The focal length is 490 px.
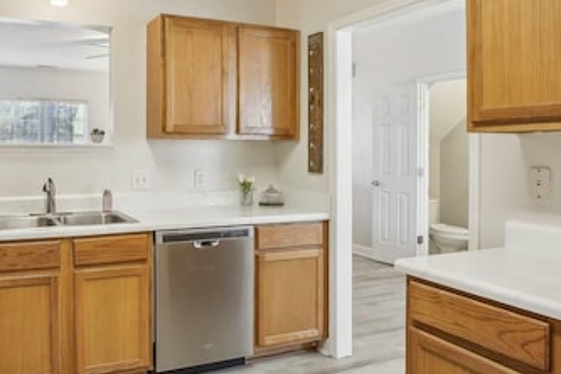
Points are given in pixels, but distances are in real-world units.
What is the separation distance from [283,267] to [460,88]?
3.90m

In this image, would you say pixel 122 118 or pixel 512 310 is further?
pixel 122 118

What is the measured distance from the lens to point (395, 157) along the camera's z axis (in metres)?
5.66

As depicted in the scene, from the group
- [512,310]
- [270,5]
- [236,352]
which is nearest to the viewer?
[512,310]

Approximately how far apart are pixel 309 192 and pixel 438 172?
10.8 ft

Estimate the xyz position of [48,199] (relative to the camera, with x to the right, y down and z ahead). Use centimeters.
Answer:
(-141, 8, 280)

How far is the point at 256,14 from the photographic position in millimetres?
3634

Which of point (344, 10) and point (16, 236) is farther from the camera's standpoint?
point (344, 10)

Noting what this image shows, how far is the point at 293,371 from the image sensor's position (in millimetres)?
3060

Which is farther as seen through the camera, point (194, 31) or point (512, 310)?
point (194, 31)

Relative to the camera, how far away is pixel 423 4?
258cm

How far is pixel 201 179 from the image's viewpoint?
3.46 m

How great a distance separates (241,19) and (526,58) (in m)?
2.20

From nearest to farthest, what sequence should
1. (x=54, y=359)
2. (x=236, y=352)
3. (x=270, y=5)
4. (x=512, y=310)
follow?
(x=512, y=310) < (x=54, y=359) < (x=236, y=352) < (x=270, y=5)

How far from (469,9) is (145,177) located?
6.97ft

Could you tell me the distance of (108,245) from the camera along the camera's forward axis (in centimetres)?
250

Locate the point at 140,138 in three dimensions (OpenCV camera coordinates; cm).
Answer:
(-95, -32, 320)

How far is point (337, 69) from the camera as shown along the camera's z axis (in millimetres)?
3204

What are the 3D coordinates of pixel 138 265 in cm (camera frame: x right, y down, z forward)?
(-77, 42, 260)

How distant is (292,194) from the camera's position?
3.59 meters

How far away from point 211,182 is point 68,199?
1.02 meters

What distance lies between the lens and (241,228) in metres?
2.89

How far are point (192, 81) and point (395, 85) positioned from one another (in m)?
3.19
